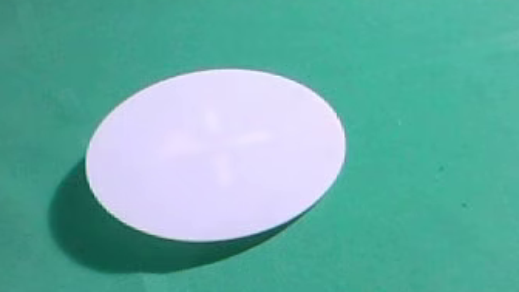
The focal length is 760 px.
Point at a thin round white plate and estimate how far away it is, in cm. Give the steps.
Location: (221, 155)
Edges: (87, 155), (343, 155)
Apparent span = 343 − 87 = 256 px
Physical span ≈ 11.7 cm
Distance from the camera = focal length × physical span / apparent span = 760 × 11.7 / 256 = 34.7 cm
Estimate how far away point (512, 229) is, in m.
0.291
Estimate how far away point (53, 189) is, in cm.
35.8
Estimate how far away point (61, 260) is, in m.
0.321
